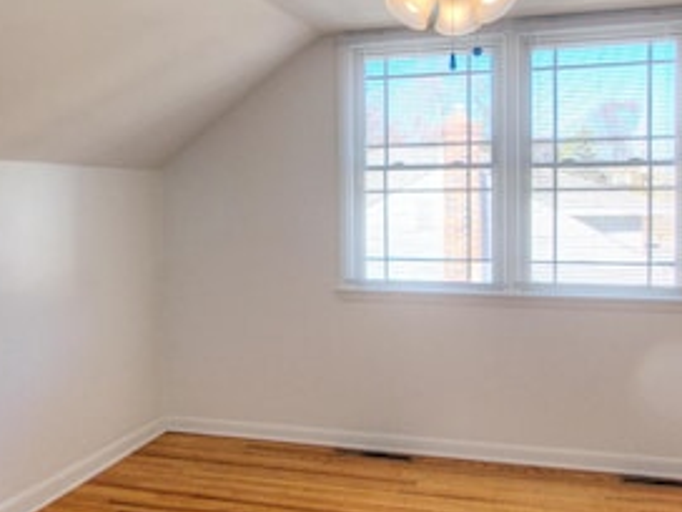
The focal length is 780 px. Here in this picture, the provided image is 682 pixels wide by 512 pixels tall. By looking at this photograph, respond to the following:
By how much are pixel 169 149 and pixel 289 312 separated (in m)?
1.14

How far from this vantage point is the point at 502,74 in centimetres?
401

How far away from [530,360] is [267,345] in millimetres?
1418

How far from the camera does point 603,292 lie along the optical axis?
158 inches

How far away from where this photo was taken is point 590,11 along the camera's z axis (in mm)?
3831

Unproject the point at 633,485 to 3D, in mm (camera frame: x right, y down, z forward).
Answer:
(1352, 1059, 3896)

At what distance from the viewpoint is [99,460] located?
13.2ft

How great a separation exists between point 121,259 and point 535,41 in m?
2.45

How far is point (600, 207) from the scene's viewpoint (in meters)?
4.01

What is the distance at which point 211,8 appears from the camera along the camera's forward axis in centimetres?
317

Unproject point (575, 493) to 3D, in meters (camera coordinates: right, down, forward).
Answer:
(1.06, 1.07, 3.79)

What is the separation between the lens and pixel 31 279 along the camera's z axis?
137 inches

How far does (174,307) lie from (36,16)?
238 centimetres

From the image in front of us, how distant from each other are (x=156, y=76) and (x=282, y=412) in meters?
2.04

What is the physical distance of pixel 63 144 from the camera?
136 inches

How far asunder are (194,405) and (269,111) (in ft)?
5.76

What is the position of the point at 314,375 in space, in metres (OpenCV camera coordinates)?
(-0.16, 0.65, 4.40)

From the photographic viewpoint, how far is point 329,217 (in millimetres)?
4301
